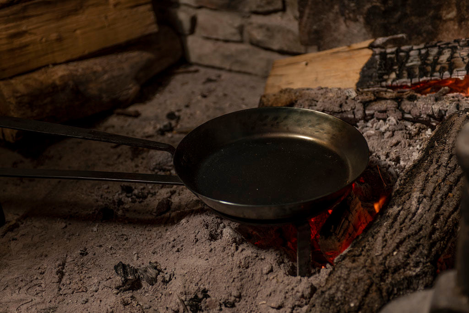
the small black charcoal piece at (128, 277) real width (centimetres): 4.0
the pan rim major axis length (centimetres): 24.6
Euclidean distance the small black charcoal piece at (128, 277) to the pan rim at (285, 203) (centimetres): 28.0
